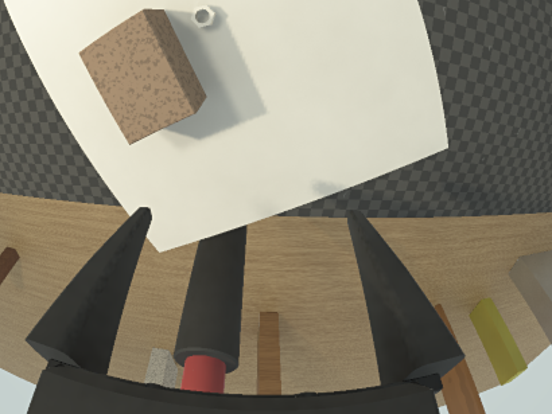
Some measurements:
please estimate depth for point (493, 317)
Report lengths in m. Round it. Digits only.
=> 1.47
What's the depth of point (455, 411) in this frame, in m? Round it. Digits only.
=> 1.15
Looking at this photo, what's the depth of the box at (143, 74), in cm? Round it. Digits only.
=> 14
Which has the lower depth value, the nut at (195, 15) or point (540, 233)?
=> nut at (195, 15)
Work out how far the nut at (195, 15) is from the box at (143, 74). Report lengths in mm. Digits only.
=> 50
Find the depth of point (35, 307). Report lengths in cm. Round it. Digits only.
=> 157
